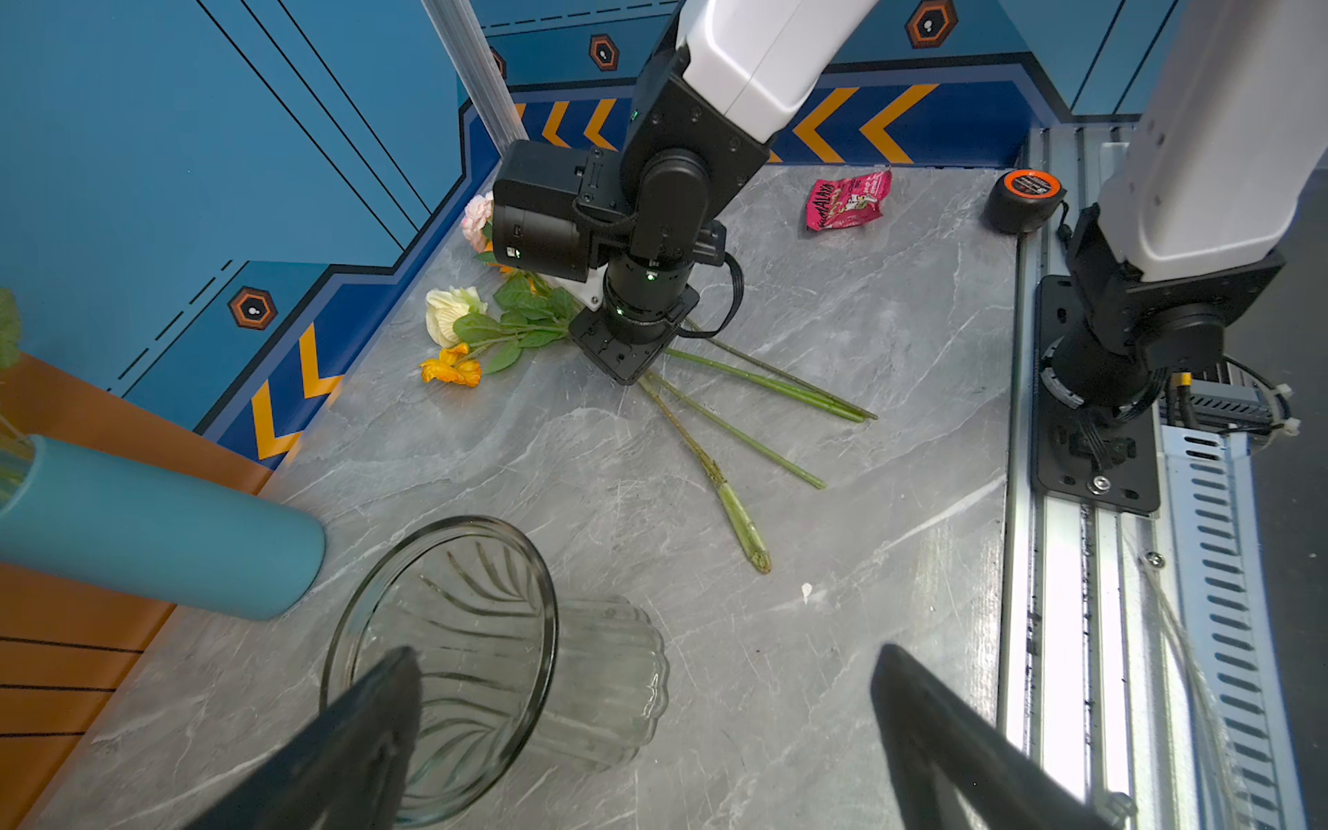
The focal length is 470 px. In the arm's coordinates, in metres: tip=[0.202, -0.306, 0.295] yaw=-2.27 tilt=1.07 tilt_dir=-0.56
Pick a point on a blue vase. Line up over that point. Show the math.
Blue vase: pixel (113, 523)
Where the gripper would land: (742, 719)
Offset right in the picture ≈ -0.409 m
Offset up in the picture ≈ 0.112 m
Picture right, in the arm's axes = (cos(yaw), sin(yaw)) = (cos(-2.27), sin(-2.27)) = (-0.644, -0.765)
Picture up, in the arm's axes = (-sin(yaw), cos(yaw)) = (0.765, -0.644)
Move = offset right × picture right + offset up × picture up = -0.409 × (-0.644, -0.765) + 0.112 × (0.765, -0.644) = (0.349, 0.241) m
Target = tip + move = (0.202, -0.306) + (0.349, 0.241) = (0.551, -0.065) m
Distance to move = √(0.349² + 0.241²) = 0.424 m
Lined up to begin with (within 0.02 m)? 0.424 ≥ 0.02, so no
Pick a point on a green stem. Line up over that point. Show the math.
Green stem: pixel (716, 416)
Where the gripper would land: (742, 719)
Offset right in the picture ≈ 0.005 m (measured in the arm's xy plane; from this camera angle, the point appears left of the landing spot)
Offset up in the picture ≈ 0.227 m
Picture right, in the arm's axes = (cos(yaw), sin(yaw)) = (cos(-2.27), sin(-2.27)) = (-0.644, -0.765)
Picture up, in the arm's axes = (-sin(yaw), cos(yaw)) = (0.765, -0.644)
Move = offset right × picture right + offset up × picture up = 0.005 × (-0.644, -0.765) + 0.227 × (0.765, -0.644) = (0.170, -0.150) m
Target = tip + move = (0.202, -0.306) + (0.170, -0.150) = (0.372, -0.456) m
Distance to move = √(0.170² + (-0.150)²) = 0.227 m
Lined up to begin with (within 0.02 m)? 0.227 ≥ 0.02, so no
